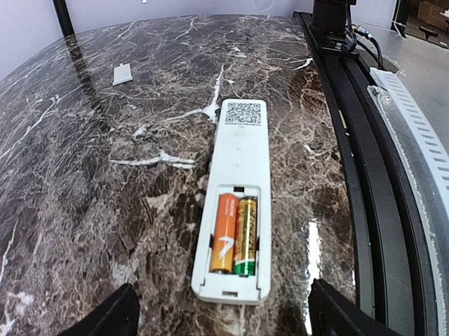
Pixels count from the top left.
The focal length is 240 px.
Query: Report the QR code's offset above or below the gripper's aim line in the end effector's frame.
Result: 53 millimetres up
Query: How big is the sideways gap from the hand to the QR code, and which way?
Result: 14 millimetres right
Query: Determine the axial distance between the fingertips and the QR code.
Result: ~114 millimetres
